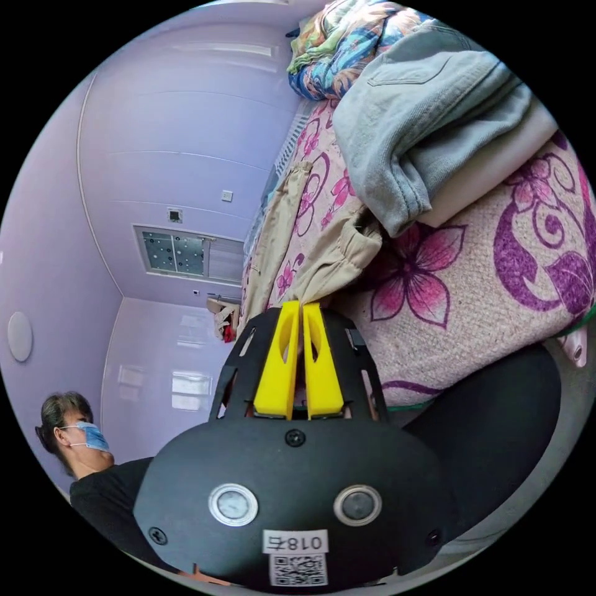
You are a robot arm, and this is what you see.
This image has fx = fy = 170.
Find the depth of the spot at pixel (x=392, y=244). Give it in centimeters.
16.4 cm.
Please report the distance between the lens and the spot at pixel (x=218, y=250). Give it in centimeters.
173.4 cm.
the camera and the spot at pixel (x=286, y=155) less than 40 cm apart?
No.
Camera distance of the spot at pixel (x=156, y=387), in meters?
1.758 m.
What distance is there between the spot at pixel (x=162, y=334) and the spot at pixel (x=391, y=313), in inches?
117.5 in.
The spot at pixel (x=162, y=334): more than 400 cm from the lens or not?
No.
